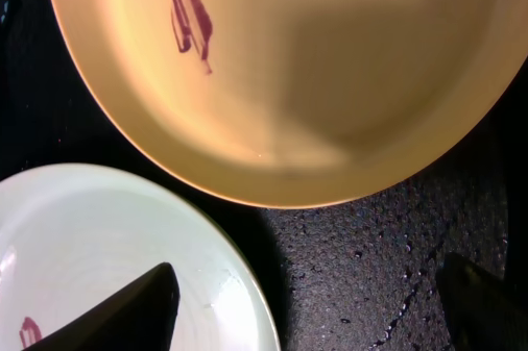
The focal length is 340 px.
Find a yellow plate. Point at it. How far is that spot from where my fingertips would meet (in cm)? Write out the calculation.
Where the fingertips would meet: at (298, 286), depth ≈ 9.5 cm
Yellow plate: at (292, 86), depth ≈ 14.3 cm
Forward = object depth - fingertip depth = 14.3 - 9.5 = 4.8 cm
Right of the fingertips ≈ -0.3 cm
Down from the fingertips ≈ -6.7 cm
Straight-line distance = √(forward² + right² + down²) = √(4.8² + (-0.3)² + (-6.7)²) = 8.2 cm
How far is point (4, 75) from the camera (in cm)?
17.0
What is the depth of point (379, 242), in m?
0.154
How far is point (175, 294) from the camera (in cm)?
9.6
